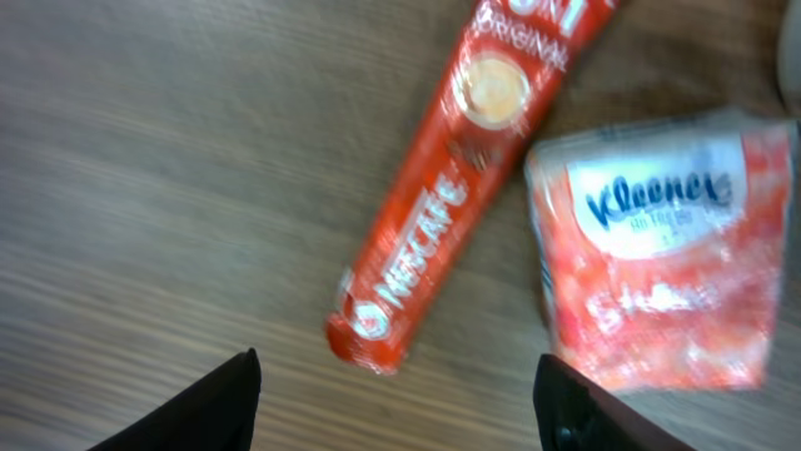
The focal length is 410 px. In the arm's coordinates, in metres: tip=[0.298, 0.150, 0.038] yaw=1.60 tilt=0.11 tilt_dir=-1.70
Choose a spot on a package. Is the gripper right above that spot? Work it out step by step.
Package: pixel (660, 198)
Going straight down, the gripper lands at: (410, 282)
Offset right in the picture ≈ 0.059 m
Offset up in the picture ≈ 0.037 m
Picture right, in the arm's axes = (cos(yaw), sin(yaw)) = (cos(1.60), sin(1.60)) = (-0.029, 1.000)
Picture up, in the arm's axes = (-sin(yaw), cos(yaw)) = (-1.000, -0.029)
Move = offset right × picture right + offset up × picture up = 0.059 × (-0.029, 1.000) + 0.037 × (-1.000, -0.029) = (-0.039, 0.058) m
Target = tip + move = (0.298, 0.150) + (-0.039, 0.058) = (0.259, 0.208) m
Distance to move = √((-0.039)² + 0.058²) = 0.070 m
Lined up (within 0.02 m)? 0.070 ≥ 0.02, so no
